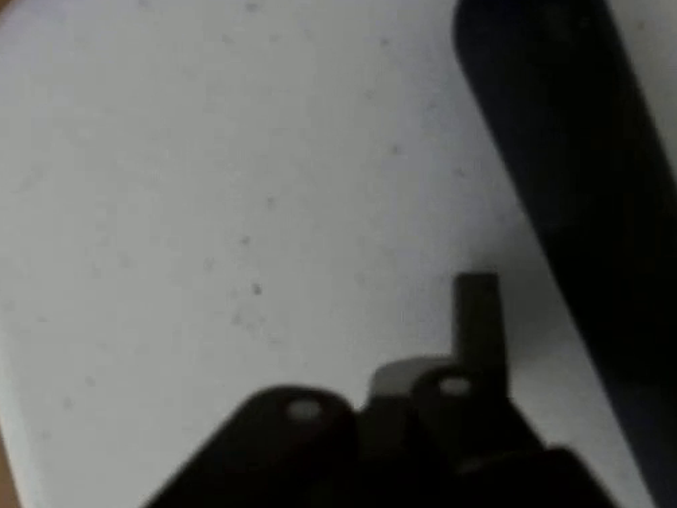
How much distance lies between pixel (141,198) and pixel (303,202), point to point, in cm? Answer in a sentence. That's roughly 2.7 cm.
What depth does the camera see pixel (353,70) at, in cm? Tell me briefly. Roughly 16.0 cm from the viewpoint.
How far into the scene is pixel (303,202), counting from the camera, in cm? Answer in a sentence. I'd estimate 16.6 cm.
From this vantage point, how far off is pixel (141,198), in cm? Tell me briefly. Somewhere near 16.9 cm.
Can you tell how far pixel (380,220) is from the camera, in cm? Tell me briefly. Roughly 16.6 cm.
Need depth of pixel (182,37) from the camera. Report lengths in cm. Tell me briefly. About 16.1 cm.
